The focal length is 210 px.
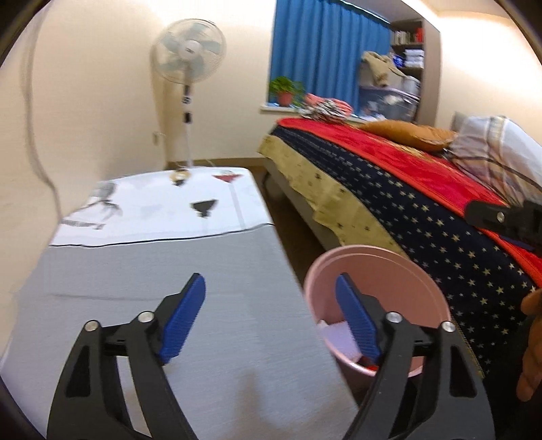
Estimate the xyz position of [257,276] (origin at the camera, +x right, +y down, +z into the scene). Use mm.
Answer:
(-18, 73, 271)

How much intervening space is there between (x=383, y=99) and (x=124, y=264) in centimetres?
253.9

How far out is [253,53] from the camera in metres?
1.167

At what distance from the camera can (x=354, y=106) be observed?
2.160 meters

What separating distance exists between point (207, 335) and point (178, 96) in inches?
61.44

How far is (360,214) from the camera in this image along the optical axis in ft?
1.523

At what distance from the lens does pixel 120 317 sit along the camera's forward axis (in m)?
0.186

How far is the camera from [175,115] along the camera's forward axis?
1.272m

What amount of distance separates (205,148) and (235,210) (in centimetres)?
126.6

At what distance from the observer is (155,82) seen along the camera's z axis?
934 millimetres

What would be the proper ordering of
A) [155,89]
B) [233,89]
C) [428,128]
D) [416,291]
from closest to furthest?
[416,291]
[428,128]
[155,89]
[233,89]

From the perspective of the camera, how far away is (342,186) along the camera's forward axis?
525 mm

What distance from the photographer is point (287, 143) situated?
0.908 metres

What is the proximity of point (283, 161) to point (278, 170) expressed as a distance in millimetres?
101

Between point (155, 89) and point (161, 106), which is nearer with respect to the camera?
point (155, 89)

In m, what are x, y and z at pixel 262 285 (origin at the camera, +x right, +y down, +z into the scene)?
(-0.010, 0.082, 0.258)

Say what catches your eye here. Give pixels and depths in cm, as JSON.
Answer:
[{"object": "grey table", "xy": [210, 278], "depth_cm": 26.3}]
